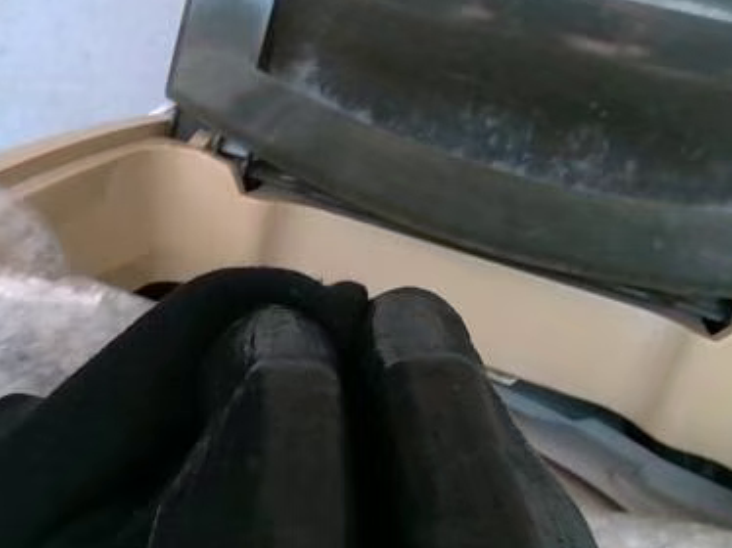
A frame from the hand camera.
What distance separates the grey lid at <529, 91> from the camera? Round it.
48 cm
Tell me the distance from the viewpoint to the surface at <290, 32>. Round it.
48 cm
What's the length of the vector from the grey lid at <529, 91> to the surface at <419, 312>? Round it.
41 cm
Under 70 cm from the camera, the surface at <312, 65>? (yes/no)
yes
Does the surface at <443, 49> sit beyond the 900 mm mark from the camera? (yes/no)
no
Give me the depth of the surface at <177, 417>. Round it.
9 cm
